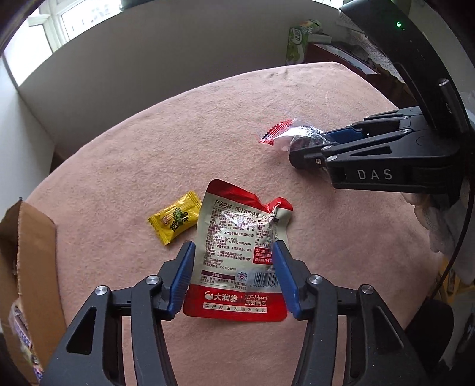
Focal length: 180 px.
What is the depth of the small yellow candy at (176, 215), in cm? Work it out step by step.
True size ≈ 2.4 cm
Endpoints: (170, 205), (186, 230)
Size in pixels = √((186 − 170)² + (230 − 205)²) = 30 px
Depth = focal length × true size ÷ size in pixels = 180 × 2.4 ÷ 30 = 14.4 cm
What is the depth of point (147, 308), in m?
0.057
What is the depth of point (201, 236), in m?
0.127
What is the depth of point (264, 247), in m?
0.127
